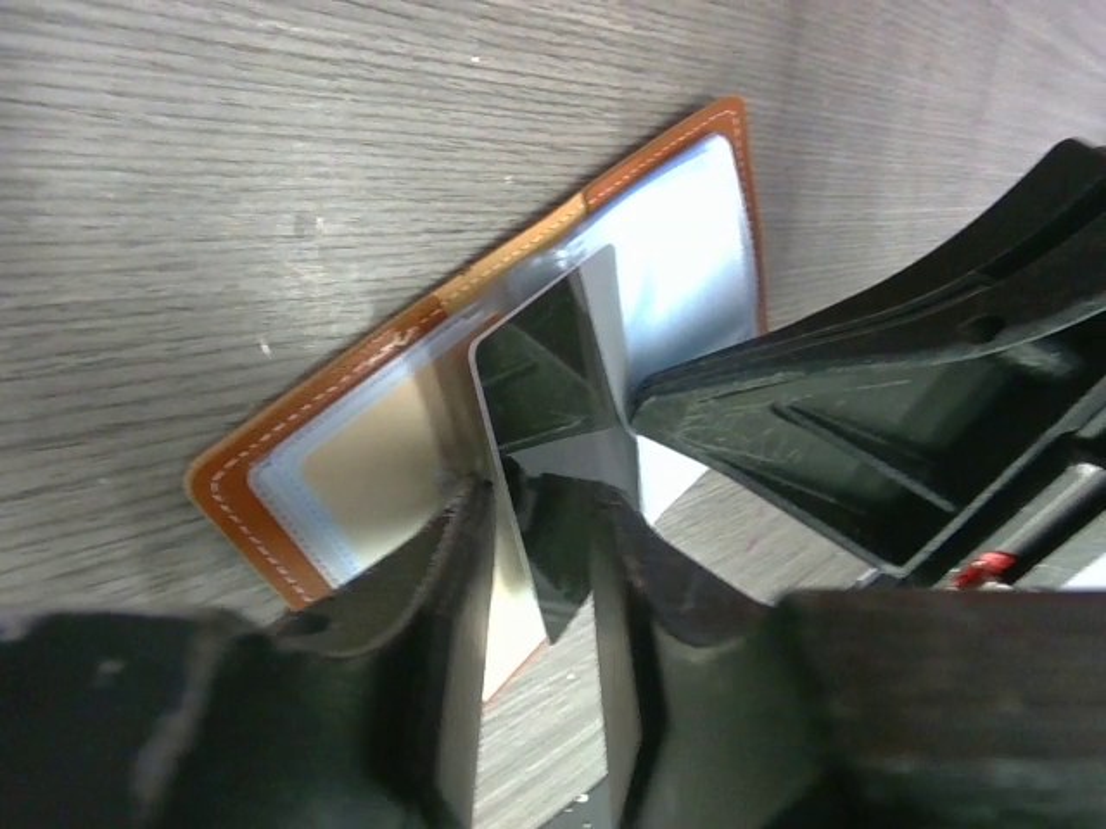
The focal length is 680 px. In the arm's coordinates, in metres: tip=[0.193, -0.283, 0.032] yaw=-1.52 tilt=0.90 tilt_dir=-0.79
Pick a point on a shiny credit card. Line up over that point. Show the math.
Shiny credit card: at (553, 370)
Where the gripper would land: (507, 486)
Error right in the picture ≈ 0.014 m
Error up in the picture ≈ 0.024 m
Picture right, in the arm's axes = (cos(yaw), sin(yaw)) = (cos(-1.52), sin(-1.52)) = (0.051, -0.999)
Picture up, in the arm's axes = (-sin(yaw), cos(yaw)) = (0.999, 0.051)
Move = error right × picture right + error up × picture up = 0.014 × (0.051, -0.999) + 0.024 × (0.999, 0.051) = (0.025, -0.013) m
Goal = tip + move = (0.193, -0.283) + (0.025, -0.013) = (0.218, -0.296) m
Distance to move = √(0.025² + (-0.013)²) = 0.028 m
Already lined up (within 0.02 m)? 0.028 ≥ 0.02, so no
